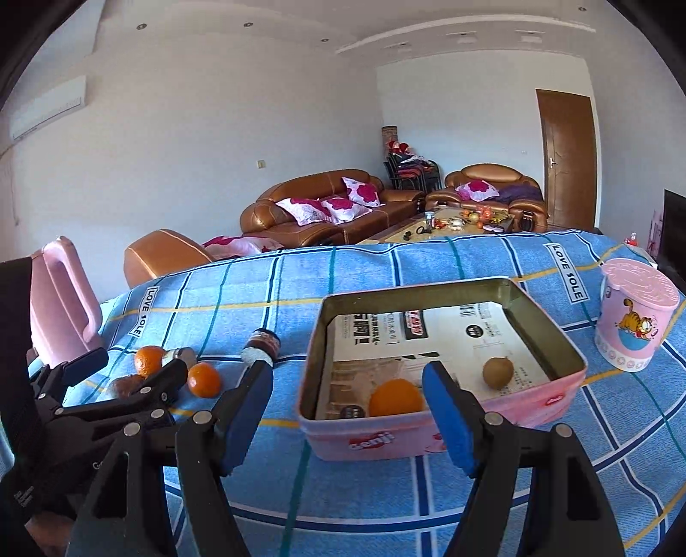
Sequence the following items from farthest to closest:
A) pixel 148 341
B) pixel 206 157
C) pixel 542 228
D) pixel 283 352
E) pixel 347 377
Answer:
pixel 542 228 → pixel 206 157 → pixel 148 341 → pixel 283 352 → pixel 347 377

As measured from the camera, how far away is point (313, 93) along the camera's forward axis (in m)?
2.65

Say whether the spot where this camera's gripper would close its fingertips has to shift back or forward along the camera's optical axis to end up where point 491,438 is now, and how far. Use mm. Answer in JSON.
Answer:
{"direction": "back", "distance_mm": 68}

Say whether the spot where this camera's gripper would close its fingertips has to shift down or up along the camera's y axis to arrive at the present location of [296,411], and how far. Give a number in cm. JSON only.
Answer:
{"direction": "down", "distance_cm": 3.3}

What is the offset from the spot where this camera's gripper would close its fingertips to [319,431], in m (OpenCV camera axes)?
(-0.016, 0.041, 0.006)

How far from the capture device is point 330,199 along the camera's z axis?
2.56m

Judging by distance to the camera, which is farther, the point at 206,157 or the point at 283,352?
the point at 206,157

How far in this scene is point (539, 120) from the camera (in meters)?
2.36

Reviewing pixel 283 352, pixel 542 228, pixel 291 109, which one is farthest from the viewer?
pixel 291 109

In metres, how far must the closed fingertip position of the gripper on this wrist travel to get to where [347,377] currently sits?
0.10

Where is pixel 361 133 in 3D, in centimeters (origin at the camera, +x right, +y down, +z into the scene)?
(23.0, -243.7, 343.7)

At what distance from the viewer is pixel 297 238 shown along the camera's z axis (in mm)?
1927

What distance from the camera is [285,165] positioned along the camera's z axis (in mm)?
2649

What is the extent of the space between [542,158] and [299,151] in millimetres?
3401

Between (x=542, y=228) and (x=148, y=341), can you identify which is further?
(x=542, y=228)

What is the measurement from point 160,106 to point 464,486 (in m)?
2.80

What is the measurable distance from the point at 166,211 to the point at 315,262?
7.256 ft

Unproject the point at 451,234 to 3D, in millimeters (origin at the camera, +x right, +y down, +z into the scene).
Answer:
(648, -374, 1502)

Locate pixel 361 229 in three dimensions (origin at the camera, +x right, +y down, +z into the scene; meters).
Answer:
(0.139, -0.578, 2.292)

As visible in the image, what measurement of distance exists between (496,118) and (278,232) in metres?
3.53

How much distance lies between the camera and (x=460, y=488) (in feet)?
0.38

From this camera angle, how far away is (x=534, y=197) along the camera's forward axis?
2426 millimetres

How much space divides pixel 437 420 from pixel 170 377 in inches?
5.96

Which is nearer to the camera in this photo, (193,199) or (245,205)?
(193,199)

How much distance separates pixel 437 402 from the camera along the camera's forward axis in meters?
0.09

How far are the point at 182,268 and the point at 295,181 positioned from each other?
6.535ft

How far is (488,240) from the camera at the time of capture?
0.31 meters
